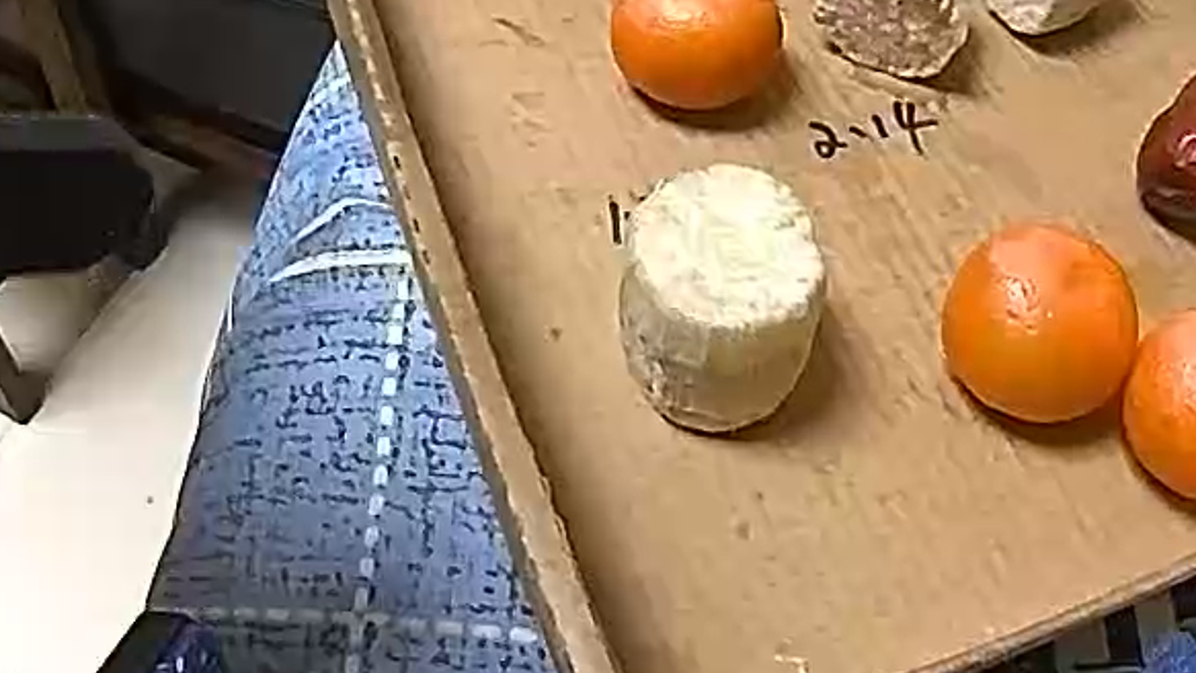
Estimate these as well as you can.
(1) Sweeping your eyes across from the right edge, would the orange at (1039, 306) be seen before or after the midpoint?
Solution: before
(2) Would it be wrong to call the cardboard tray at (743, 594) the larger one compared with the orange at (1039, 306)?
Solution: no
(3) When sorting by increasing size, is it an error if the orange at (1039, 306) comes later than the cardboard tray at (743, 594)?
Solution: yes
